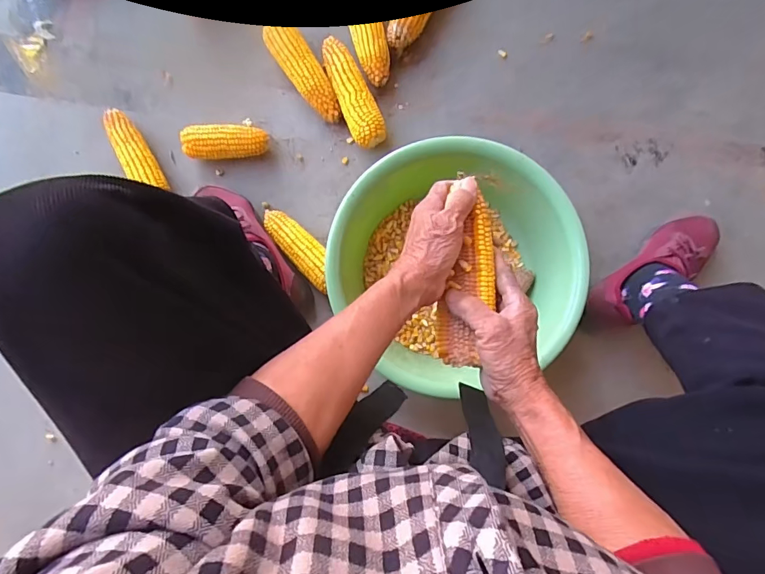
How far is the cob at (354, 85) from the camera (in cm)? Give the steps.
Endpoints: (329, 36), (375, 146)
Actual span: about 19.1 cm
Apparent span = sqrt((375 - 329)^2 + (146 - 36)^2) = 119 px
Focal length: about 450 px
Depth = focal length * actual span / apparent span = 450 * 19.1 / 119 = 72.2 cm
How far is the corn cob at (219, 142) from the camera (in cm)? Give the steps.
Endpoints: (179, 141), (269, 141)
Actual span: about 14.5 cm
Apparent span = 269 - 179 = 90 px
Depth = focal length * actual span / apparent span = 450 * 14.5 / 90 = 72.5 cm
